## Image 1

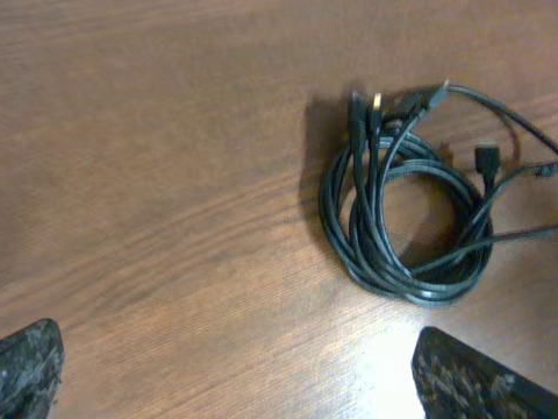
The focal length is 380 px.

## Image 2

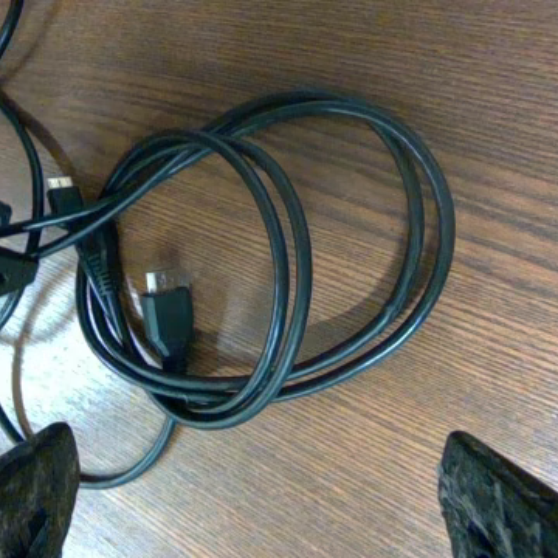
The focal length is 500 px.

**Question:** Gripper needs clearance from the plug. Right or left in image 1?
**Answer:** left

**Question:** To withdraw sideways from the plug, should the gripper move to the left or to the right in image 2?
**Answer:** right

